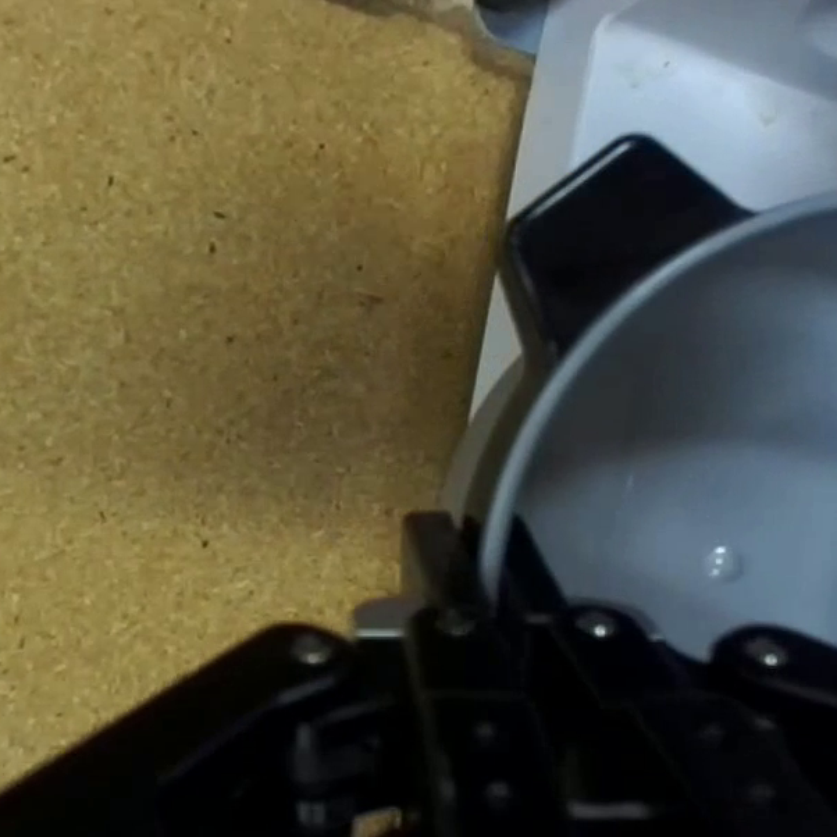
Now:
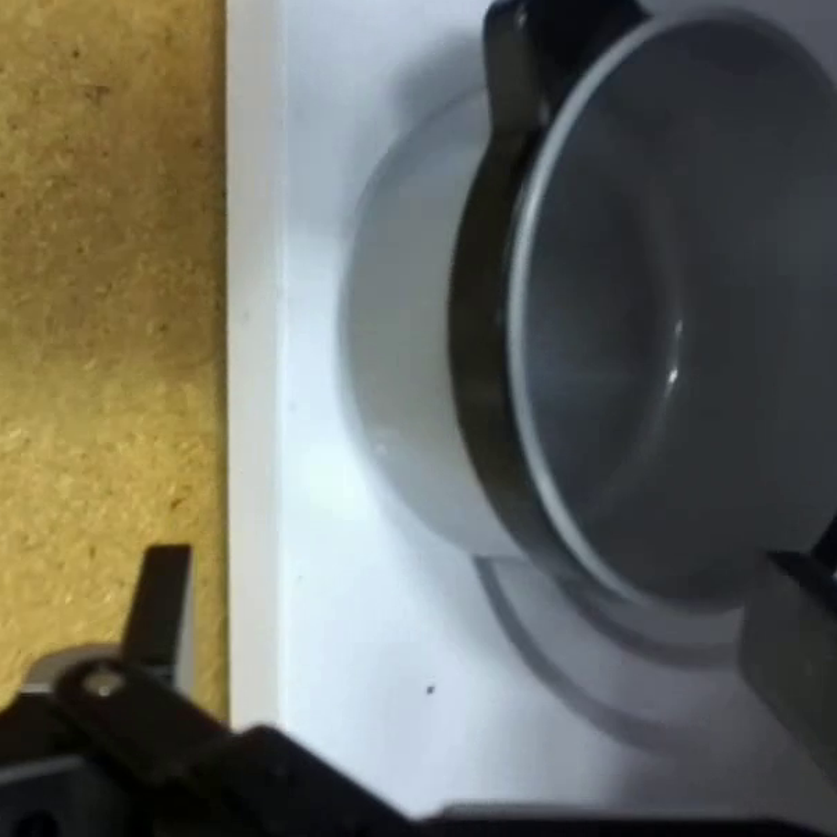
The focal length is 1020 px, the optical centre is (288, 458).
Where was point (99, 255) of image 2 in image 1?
[345, 440]
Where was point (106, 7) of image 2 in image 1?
[392, 233]
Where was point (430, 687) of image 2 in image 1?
out of view
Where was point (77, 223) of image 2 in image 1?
[332, 410]
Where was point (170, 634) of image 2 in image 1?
on the gripper
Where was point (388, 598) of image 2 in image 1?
hidden
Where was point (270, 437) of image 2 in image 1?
hidden
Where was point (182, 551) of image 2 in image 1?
on the gripper
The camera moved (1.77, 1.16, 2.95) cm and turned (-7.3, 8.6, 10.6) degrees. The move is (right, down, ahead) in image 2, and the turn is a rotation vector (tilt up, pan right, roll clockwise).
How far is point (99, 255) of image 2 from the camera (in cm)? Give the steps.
Same point in image 1: (345, 440)
Lens distortion: small
Corrected for the turn = (345, 440) rotated by (7.3, -8.6, -10.6) degrees = (175, 313)
Disparity in x = 175 - 99 = 76 px
Pixels from centre = 175 - 288 = -113 px
Depth = (focal length * move right - pixels from centre * move ahead) / disparity = (1020 * 1.77 - (-113) * 2.95) / 76 = (1805.4 - (-333.35)) / 76 = 2138.75 / 76 = 28.1 cm
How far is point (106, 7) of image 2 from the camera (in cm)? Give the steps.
Same point in image 1: (392, 233)
Lens distortion: small
Corrected for the turn = (392, 233) rotated by (7.3, -8.6, -10.6) degrees = (183, 91)
Disparity in y = 91 - 7 = 84 px
Pixels from centre = 91 - 458 = -367 px
Depth = (focal length * move down - pixels from centre * move ahead) / disparity = (1020 * 1.16 - (-367) * 2.95) / 84 = (1183.2 - (-1082.65)) / 84 = 2265.85 / 84 = 27.0 cm
